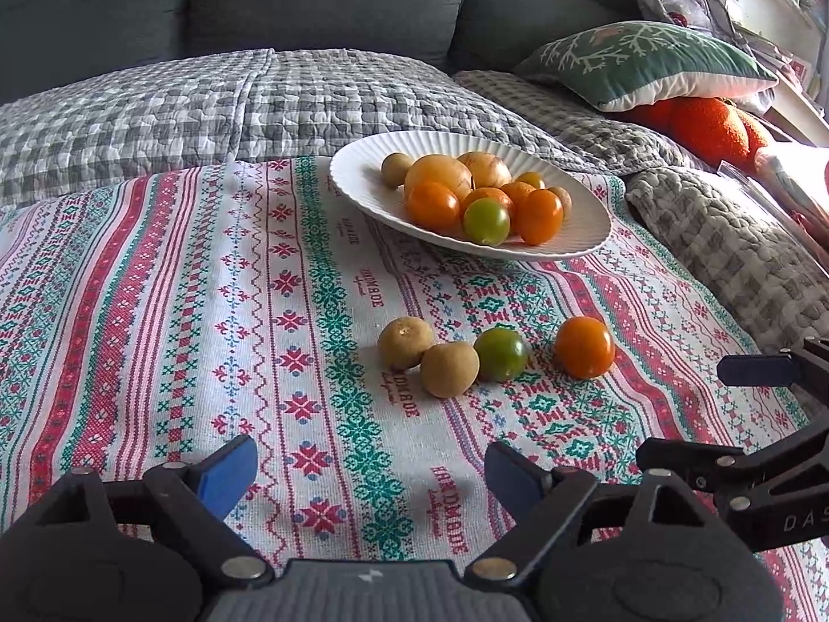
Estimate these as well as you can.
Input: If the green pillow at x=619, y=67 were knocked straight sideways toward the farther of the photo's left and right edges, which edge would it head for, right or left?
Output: left
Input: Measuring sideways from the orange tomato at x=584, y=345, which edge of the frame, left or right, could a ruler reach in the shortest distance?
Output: right
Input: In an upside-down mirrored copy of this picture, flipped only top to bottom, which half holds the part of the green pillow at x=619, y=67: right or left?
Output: right
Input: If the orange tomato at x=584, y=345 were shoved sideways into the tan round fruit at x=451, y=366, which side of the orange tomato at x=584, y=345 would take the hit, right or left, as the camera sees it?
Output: left
